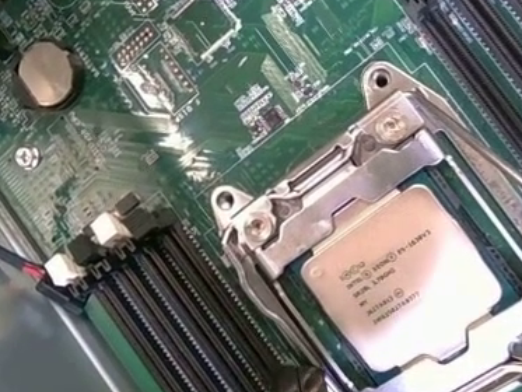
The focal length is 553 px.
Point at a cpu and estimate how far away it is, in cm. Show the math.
Location: (404, 293)
Endpoints: (356, 221), (452, 349)
Apparent span = √((452 − 356)² + (349 − 221)²) = 160 px
Actual span ≈ 4.3 cm
Depth = focal length × actual span / apparent span = 553 × 4.3 / 160 = 14.9 cm
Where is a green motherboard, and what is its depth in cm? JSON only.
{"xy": [227, 74], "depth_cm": 16.2}
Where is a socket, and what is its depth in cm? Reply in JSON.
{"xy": [258, 229], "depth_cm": 16.0}
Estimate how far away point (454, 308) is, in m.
0.147
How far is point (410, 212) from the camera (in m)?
0.147
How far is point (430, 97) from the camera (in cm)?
14.7
